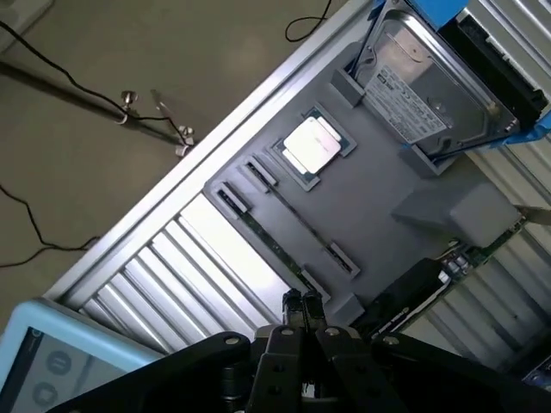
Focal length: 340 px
Query: Judging by the photo, is the square silver processor chip @ <312, 144> more to the left or more to the right than the hard drive @ <424, 89>?
Result: left
Query: Considering only width, is the square silver processor chip @ <312, 144> too wide to pass between fingers opened to 8 cm? (yes/no)
Result: no
Query: Camera-relative depth: does the hard drive @ <424, 89> move closer or farther to get to the square silver processor chip @ <312, 144>?
Result: farther
